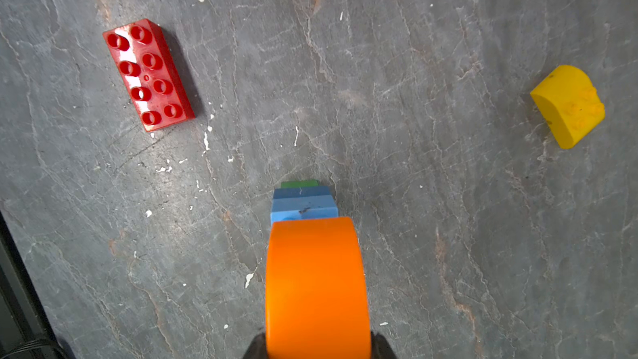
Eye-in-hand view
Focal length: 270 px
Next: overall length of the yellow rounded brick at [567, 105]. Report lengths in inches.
Roughly 2.3in.

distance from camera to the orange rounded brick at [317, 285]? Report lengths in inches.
Roughly 3.5in.

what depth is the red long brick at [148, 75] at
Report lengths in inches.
Roughly 7.4in.

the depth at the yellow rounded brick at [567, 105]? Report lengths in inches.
Roughly 8.8in.

